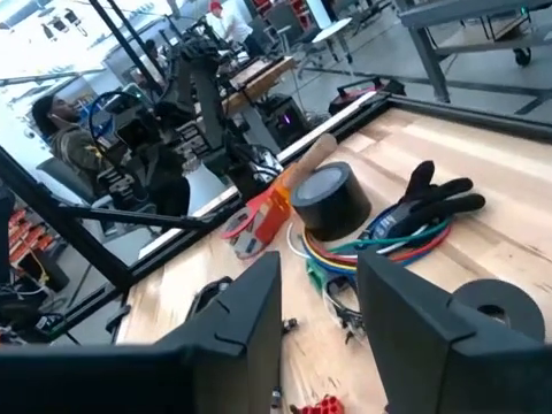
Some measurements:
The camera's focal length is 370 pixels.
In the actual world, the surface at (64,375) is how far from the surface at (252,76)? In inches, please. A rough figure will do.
100
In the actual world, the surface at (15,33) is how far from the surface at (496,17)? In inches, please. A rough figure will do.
191
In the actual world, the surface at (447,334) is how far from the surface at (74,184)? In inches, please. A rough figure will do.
130
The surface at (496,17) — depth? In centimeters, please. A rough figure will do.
177
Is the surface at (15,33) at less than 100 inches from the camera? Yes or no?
No
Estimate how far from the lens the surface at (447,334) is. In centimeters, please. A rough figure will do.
6
